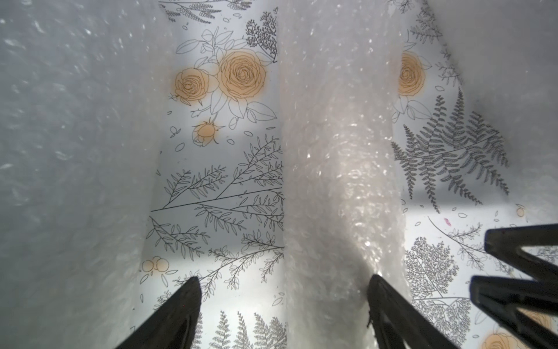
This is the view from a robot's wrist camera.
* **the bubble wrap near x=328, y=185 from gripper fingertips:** 2 inches
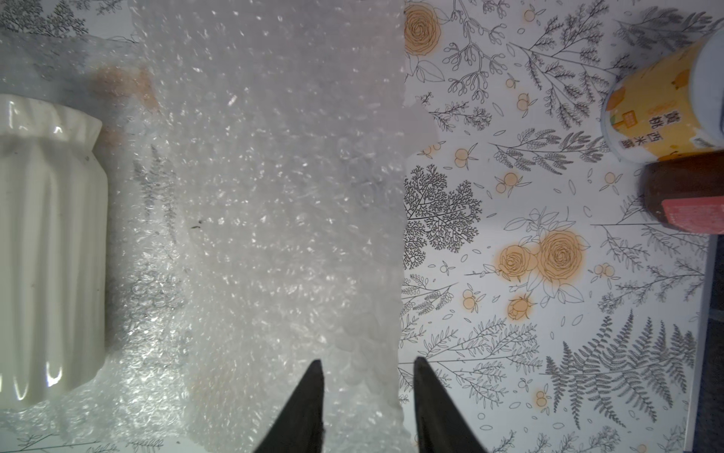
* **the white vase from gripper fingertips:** 11 inches
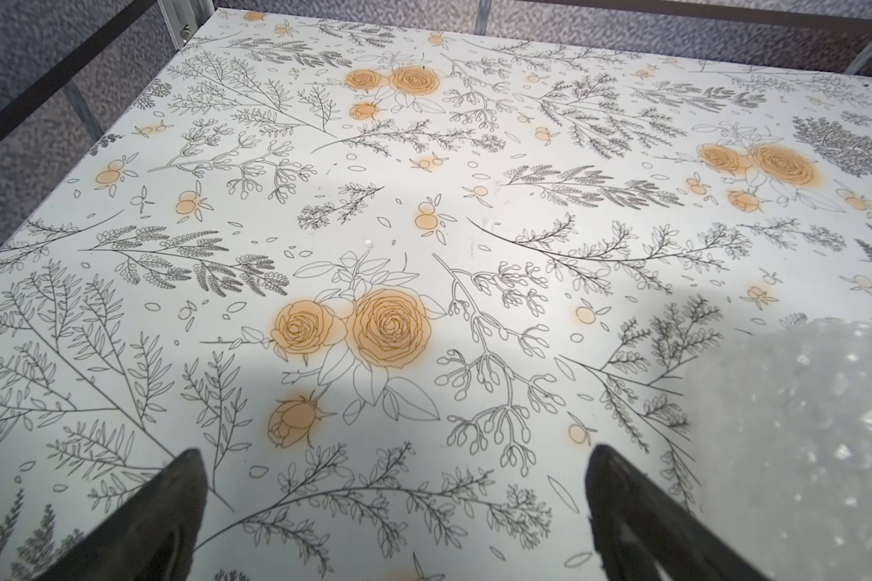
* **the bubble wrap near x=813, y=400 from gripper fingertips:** 5 inches
